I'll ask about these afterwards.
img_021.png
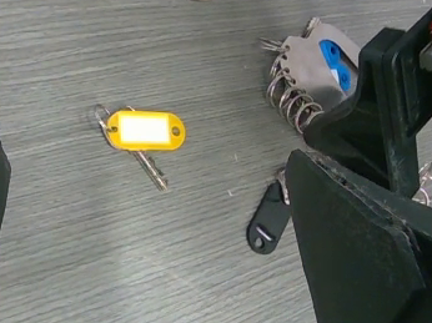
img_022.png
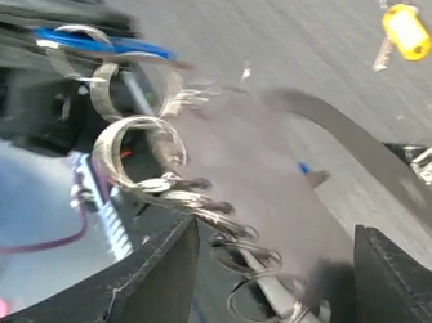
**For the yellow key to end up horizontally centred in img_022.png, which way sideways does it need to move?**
left

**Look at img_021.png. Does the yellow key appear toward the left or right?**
left

